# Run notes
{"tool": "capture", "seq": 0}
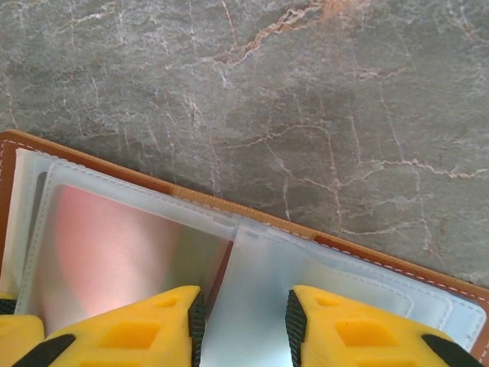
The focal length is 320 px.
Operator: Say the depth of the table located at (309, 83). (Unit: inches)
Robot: The estimated depth of the table located at (309, 83) from the camera is 3.4 in.
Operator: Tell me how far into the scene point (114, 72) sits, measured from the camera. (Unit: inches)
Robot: Point (114, 72) lies at roughly 3.7 in from the camera.
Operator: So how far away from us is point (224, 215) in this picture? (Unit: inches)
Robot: The depth of point (224, 215) is 3.6 in.
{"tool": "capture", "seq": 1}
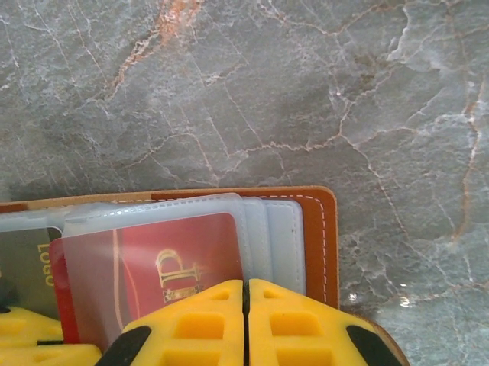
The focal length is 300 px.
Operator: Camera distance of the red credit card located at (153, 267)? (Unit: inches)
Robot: The red credit card located at (153, 267) is at a depth of 3.6 in.
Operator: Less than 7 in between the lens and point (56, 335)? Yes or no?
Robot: yes
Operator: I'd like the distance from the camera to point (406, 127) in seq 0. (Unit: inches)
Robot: In camera coordinates, point (406, 127) in seq 0 has a depth of 3.3 in.
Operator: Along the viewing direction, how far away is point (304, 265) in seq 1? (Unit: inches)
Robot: Looking through the camera, point (304, 265) in seq 1 is about 3.5 in away.
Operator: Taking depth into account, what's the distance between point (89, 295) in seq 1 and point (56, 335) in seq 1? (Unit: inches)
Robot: The distance of point (89, 295) in seq 1 from point (56, 335) in seq 1 is about 0.7 in.
